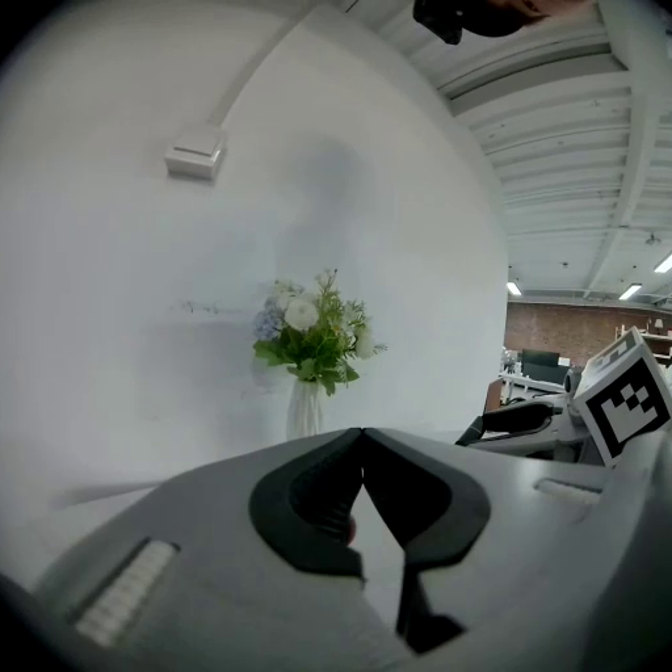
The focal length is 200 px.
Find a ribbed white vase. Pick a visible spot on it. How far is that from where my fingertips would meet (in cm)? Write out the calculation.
Where the fingertips would meet: pixel (373, 425), depth ≈ 11.0 cm
Ribbed white vase: pixel (306, 395), depth ≈ 29.8 cm
Forward = object depth - fingertip depth = 29.8 - 11.0 = 18.8 cm
Right of the fingertips ≈ -9.2 cm
Down from the fingertips ≈ 4.2 cm
Straight-line distance = √(forward² + right² + down²) = √(18.8² + (-9.2)² + 4.2²) = 21.3 cm
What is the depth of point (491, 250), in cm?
113.9
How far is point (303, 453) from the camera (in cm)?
7.7
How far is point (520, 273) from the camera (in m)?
3.826
